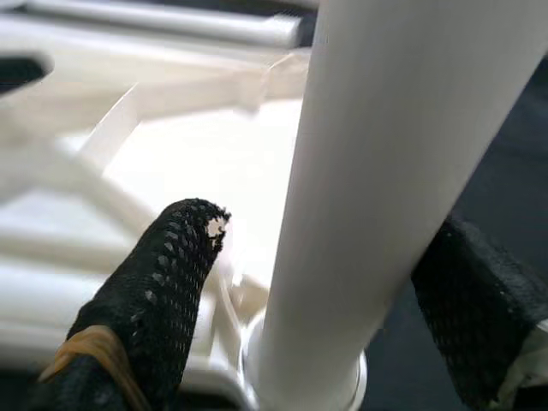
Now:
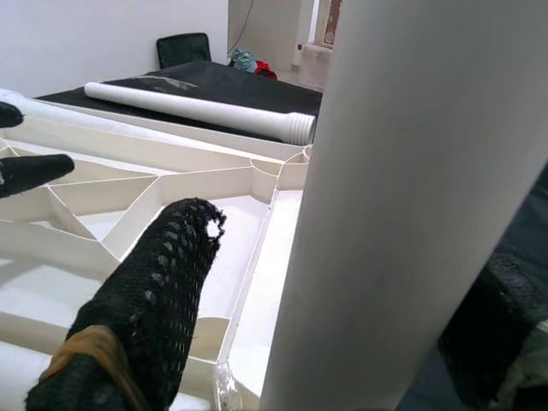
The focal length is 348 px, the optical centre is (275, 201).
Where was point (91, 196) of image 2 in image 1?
[57, 114]
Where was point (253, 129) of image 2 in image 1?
[231, 41]
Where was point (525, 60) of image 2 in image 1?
out of view
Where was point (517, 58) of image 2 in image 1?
out of view
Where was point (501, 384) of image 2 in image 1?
on the gripper
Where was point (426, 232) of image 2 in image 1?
out of view
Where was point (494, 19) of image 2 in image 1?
out of view
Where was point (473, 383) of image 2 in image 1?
on the gripper
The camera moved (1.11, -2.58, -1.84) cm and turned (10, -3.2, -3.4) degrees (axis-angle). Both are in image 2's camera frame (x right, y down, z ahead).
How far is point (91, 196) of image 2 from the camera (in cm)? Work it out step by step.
Same point in image 1: (57, 114)
Lens distortion: small
Without the rotation = (57, 114) rotated by (-10, 3.2, 3.4) degrees = (93, 167)
Parallax in y = 167 - 196 = -29 px
Pixels from centre = 167 - 201 = -34 px
Depth = (focal length · move down - pixels from centre · move ahead) / parallax = (348 · (-2.58) - (-34) · (-1.84)) / (-29) = (-897.84 - 62.56) / (-29) = -960.4 / (-29) = 33.1 cm
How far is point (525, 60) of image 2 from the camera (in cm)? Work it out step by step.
Same point in image 1: out of view, so can't triangulate
Estimated depth ≈ 4.5 cm
